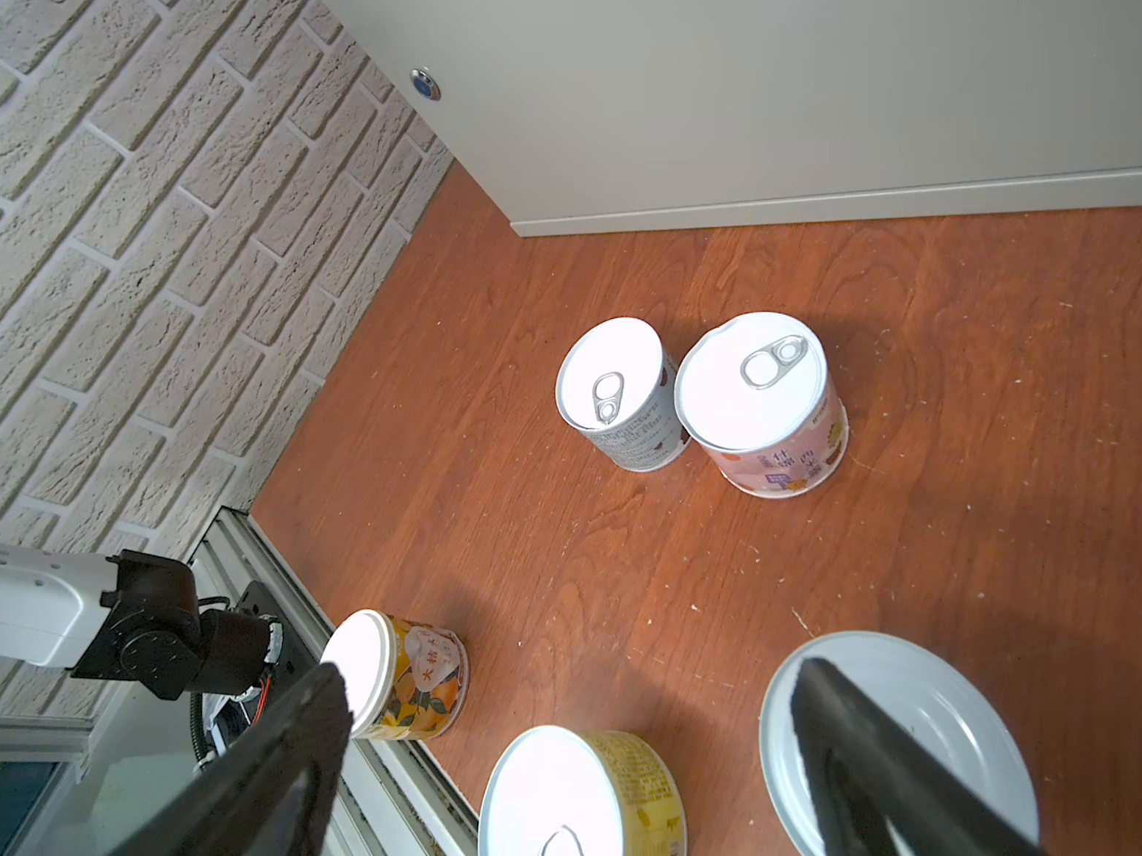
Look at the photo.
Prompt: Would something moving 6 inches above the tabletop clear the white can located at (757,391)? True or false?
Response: True

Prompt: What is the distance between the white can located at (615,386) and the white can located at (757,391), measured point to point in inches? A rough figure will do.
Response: 3

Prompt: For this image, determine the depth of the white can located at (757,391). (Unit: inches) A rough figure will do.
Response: 10

